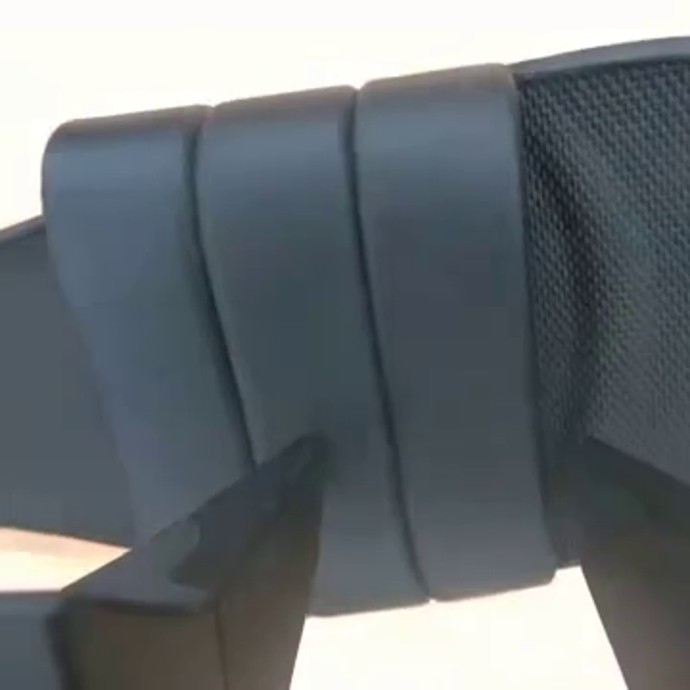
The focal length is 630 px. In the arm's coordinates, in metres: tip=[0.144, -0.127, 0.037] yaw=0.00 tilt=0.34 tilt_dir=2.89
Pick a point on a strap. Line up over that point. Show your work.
Strap: pixel (424, 552)
Going straight down, the gripper lands at: (457, 453)
Error right in the image ≈ -0.006 m
Error up in the image ≈ -0.022 m
Image right, in the arm's axes = (cos(yaw), sin(yaw)) = (cos(0.00), sin(0.00)) = (1.000, 0.000)
Image up, in the arm's axes = (-sin(yaw), cos(yaw)) = (0.000, 1.000)
Move = error right · image right + error up · image up = -0.006 · (1.000, 0.000) + (-0.022) · (0.000, 1.000) = (-0.006, -0.022) m
New position = tip + move = (0.144, -0.127) + (-0.006, -0.022) = (0.138, -0.149) m
Distance to move = √((-0.006)² + (-0.022)²) = 0.023 m
Lined up to begin with (within 0.02 m)? 0.023 ≥ 0.02, so no
